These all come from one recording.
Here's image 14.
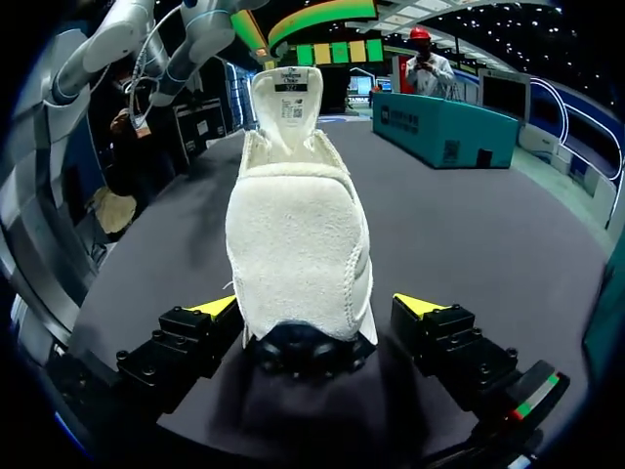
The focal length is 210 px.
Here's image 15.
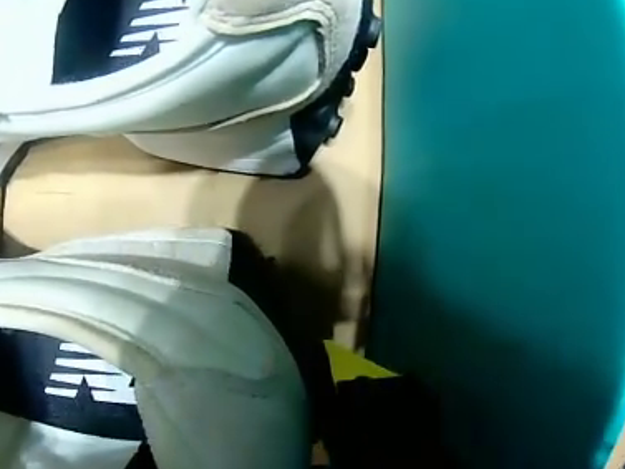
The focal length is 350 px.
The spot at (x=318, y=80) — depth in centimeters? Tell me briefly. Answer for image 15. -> Close to 9.1 centimetres.
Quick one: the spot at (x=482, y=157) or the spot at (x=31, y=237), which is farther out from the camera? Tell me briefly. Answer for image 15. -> It's the spot at (x=31, y=237).
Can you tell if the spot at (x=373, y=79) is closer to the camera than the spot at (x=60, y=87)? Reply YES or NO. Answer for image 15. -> NO
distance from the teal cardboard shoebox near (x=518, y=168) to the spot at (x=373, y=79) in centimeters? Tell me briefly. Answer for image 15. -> Close to 11.5 centimetres.
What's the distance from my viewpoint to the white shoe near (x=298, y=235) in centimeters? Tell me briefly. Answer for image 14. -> The white shoe near (x=298, y=235) sits about 6.0 centimetres away.
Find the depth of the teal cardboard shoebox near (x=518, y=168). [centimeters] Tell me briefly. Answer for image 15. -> The teal cardboard shoebox near (x=518, y=168) sits about 6.5 centimetres away.
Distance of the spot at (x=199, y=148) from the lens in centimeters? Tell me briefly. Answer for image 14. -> Looks like 190.0 centimetres.
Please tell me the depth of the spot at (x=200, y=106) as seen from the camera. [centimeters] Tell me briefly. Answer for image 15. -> I'd say 7.8 centimetres.
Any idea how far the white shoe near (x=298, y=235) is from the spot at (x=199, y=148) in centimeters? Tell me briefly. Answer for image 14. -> Just about 239.1 centimetres.
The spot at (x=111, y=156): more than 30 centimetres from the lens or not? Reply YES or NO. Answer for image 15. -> NO
